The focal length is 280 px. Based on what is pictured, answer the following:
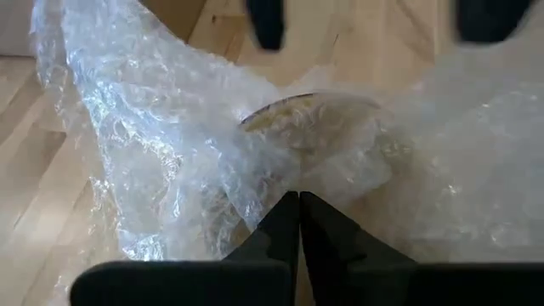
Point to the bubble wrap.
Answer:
(276, 184)

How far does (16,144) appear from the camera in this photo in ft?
0.855

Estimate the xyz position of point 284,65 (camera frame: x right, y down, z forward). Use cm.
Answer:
(1.0, -8.8, 26.8)

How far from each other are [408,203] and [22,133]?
351 millimetres

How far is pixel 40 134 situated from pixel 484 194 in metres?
0.383

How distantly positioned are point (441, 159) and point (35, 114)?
0.375 meters

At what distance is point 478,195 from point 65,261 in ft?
1.004

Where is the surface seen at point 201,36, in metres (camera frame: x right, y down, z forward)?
(-0.079, -0.129, 0.298)

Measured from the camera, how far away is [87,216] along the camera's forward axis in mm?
220

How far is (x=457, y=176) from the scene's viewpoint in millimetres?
197

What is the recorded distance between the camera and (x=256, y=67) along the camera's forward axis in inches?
10.66

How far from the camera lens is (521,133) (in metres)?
0.207

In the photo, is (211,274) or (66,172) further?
(66,172)

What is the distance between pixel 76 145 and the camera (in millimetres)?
252

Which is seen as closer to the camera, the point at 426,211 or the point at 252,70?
the point at 426,211

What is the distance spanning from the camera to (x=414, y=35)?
269mm

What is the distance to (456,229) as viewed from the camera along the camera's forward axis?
0.601ft

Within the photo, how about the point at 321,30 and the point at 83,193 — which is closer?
the point at 83,193
